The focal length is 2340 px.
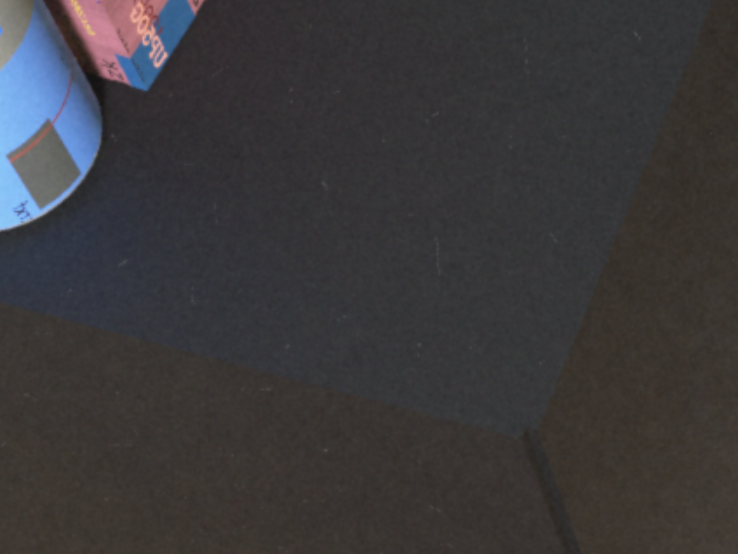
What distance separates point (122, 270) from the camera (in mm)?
711

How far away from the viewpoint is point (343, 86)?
2.392 feet

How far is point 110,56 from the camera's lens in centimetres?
73.7

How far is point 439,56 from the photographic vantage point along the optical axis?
72.7cm

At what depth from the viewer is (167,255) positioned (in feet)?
2.331

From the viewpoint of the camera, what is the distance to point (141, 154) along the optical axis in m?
0.733

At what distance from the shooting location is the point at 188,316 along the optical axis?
697 millimetres

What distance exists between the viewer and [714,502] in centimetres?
85.8

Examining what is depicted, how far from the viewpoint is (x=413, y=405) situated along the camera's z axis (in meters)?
0.663
